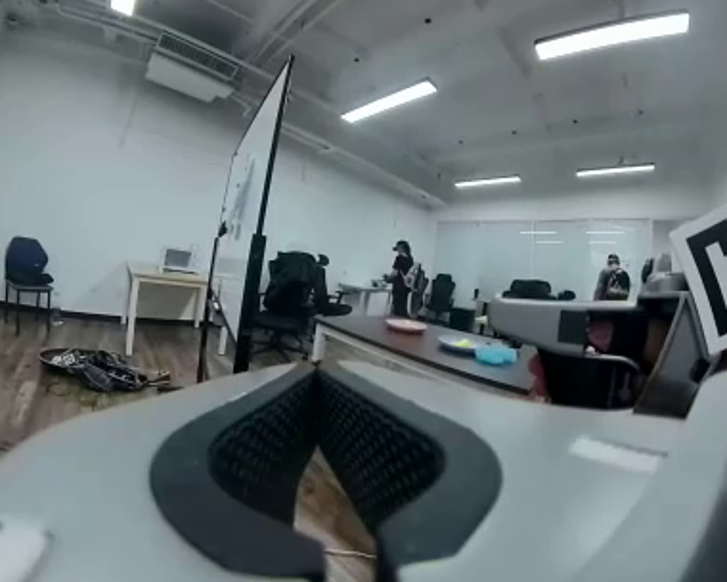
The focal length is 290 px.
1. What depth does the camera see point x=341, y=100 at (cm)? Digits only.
377
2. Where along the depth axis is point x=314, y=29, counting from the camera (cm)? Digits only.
231
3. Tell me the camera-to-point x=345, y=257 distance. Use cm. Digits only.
505
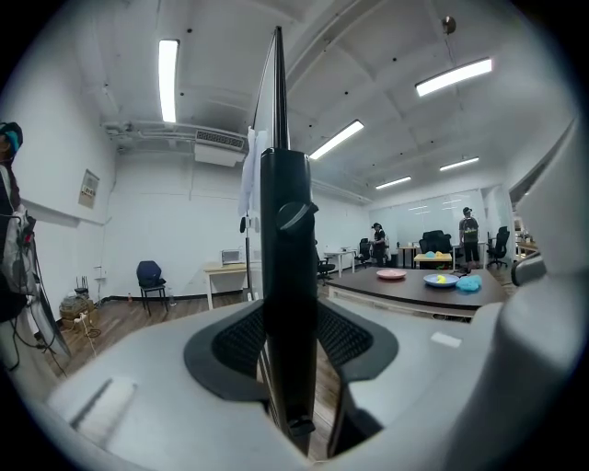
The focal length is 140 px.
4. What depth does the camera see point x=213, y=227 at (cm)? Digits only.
265
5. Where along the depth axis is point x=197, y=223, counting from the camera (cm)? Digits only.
248
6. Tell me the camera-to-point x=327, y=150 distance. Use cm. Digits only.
234
